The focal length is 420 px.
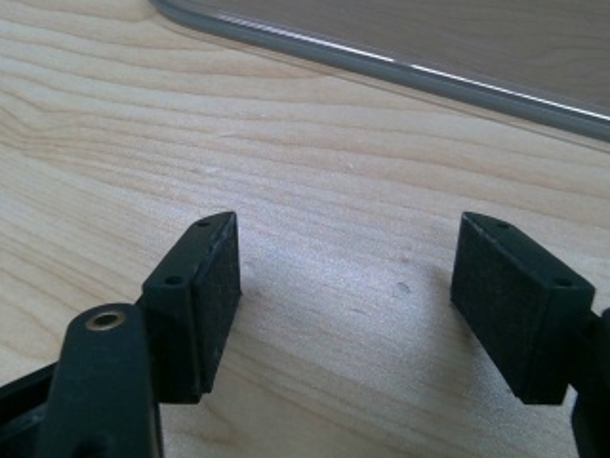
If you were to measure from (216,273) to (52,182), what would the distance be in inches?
3.35

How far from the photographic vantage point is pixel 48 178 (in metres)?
0.130

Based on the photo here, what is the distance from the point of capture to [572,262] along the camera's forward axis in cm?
10.9

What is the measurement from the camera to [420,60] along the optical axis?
14.8cm

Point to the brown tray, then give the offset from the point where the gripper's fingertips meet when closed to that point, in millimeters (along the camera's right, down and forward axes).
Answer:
(521, 86), offset (63, -55, 28)

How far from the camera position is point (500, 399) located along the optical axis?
0.093 metres

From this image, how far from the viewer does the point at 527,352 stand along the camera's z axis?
0.066 m

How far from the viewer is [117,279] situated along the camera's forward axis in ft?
0.367

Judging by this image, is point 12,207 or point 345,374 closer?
point 345,374

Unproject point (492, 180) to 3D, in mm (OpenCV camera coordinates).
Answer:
(56, -15, 123)

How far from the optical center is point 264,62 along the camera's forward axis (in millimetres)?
153

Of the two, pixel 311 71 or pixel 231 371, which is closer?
pixel 231 371

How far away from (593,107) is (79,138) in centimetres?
17.0

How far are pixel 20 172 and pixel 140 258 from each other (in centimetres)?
5.4

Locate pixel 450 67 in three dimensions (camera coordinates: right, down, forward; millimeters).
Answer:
(52, -57, 146)

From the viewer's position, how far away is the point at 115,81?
0.496ft

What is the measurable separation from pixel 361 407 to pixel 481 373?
2.9 cm

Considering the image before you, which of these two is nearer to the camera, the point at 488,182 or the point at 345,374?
the point at 345,374
